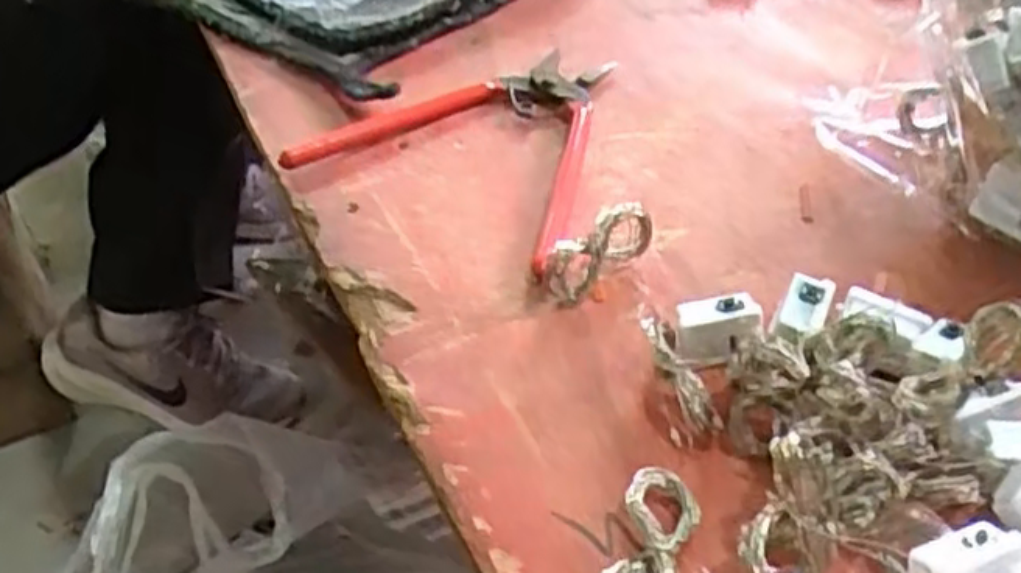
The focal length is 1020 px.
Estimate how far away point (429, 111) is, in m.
0.43
